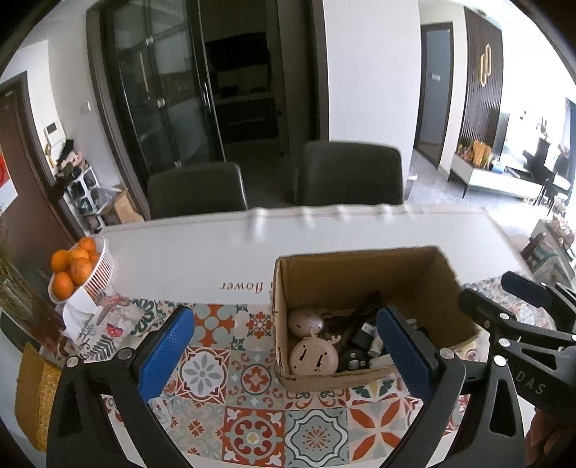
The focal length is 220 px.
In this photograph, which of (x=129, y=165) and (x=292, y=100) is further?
(x=129, y=165)

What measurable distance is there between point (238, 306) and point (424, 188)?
2.398m

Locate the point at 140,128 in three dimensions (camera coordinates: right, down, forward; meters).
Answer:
(-1.075, -0.865, 1.215)

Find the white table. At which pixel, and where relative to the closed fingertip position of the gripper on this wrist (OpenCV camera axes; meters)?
(360,230), offset (0.186, -0.069, 0.397)

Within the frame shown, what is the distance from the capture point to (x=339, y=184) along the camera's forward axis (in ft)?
2.384

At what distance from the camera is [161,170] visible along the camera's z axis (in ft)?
4.948

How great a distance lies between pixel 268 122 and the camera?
2.880 meters

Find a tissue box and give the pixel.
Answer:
(97, 324)

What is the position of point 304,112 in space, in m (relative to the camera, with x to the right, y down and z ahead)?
(0.127, -0.881, 1.283)

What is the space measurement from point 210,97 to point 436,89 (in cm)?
334.7

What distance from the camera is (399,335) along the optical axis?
8.3 cm

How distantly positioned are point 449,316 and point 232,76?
11.297ft

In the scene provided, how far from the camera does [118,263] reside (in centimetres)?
51.0

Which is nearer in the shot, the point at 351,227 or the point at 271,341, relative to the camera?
the point at 271,341

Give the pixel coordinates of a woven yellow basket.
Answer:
[36, 396]

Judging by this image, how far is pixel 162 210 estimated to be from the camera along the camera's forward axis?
67.9cm

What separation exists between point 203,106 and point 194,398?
1495 millimetres

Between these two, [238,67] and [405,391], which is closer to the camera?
[405,391]

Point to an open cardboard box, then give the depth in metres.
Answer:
[414,274], 0.305 metres

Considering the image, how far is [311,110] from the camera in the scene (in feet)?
4.097

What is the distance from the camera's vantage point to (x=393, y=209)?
0.578 m
